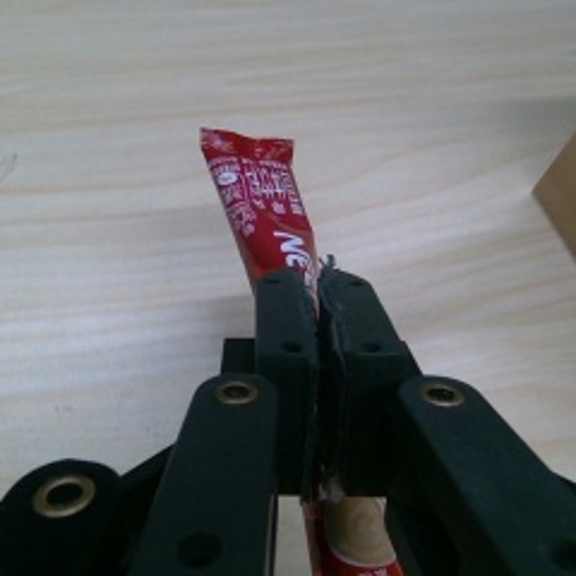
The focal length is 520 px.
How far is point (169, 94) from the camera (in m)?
0.223
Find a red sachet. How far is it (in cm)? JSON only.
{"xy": [267, 214], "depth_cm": 11.5}
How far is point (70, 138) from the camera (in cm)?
20.5
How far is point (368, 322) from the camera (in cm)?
8.7
